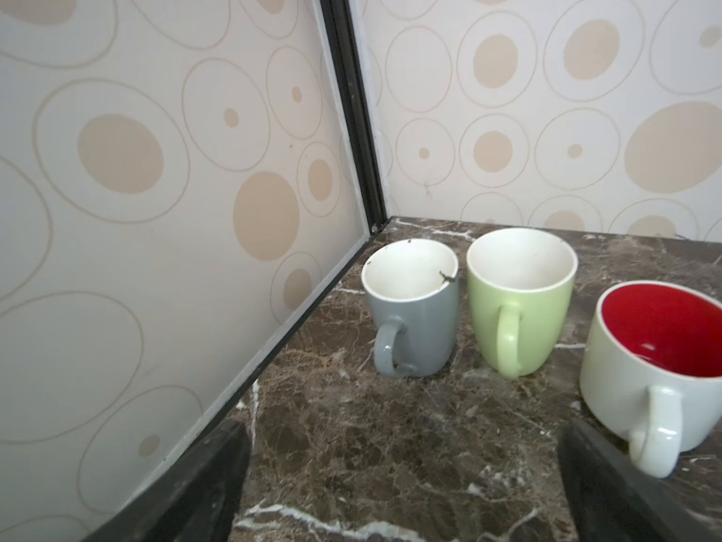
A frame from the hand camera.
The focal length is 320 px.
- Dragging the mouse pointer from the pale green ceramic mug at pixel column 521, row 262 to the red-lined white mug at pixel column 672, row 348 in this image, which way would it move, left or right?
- Right
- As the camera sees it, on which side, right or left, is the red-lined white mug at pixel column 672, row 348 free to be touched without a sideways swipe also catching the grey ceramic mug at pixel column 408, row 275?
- Right
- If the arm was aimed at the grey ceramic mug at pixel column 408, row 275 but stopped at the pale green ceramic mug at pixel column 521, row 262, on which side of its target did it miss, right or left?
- Right
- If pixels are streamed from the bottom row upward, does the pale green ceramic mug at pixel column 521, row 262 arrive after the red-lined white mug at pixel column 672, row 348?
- Yes
